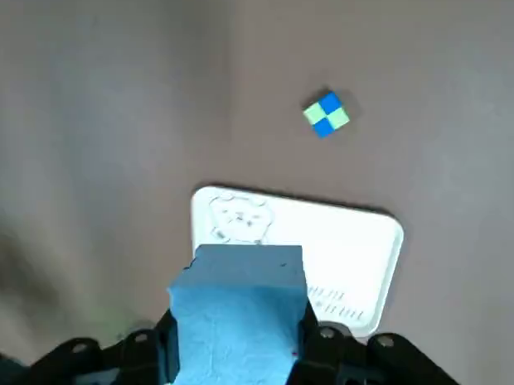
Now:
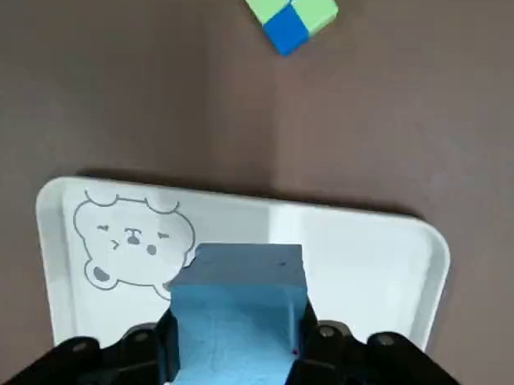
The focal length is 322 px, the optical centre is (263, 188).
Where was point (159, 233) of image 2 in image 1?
[254, 216]
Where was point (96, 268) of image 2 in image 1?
[219, 231]
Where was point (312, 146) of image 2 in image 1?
[336, 177]
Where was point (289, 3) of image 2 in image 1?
[326, 116]
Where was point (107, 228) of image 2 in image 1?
[226, 211]
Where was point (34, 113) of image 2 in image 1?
[193, 153]
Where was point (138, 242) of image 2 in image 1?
[242, 219]
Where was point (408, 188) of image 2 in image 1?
[385, 199]
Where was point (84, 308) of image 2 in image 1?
hidden
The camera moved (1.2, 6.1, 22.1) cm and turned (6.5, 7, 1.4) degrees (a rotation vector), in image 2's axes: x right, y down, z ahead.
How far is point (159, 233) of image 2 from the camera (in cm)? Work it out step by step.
In image 1: (254, 216)
Lens distortion: small
With the camera's turn undone = (254, 216) rotated by (-6.5, -7, -1.4) degrees = (215, 255)
Parallax in x = 215 - 159 = 56 px
Pixels from centre = 215 - 263 = -48 px
Depth = (focal length * move right - pixels from centre * move ahead) / parallax = (322 * 1.2 - (-48) * 22.1) / 56 = (386.4 - (-1060.8)) / 56 = 1447.2 / 56 = 25.8 cm
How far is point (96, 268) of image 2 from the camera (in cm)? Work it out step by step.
In image 1: (219, 231)
Lens distortion: small
With the camera's turn undone = (219, 231) rotated by (-6.5, -7, -1.4) degrees = (178, 272)
Parallax in x = 178 - 96 = 82 px
Pixels from centre = 178 - 263 = -85 px
Depth = (focal length * move right - pixels from centre * move ahead) / parallax = (322 * 1.2 - (-85) * 22.1) / 82 = (386.4 - (-1878.5)) / 82 = 2264.9 / 82 = 27.6 cm
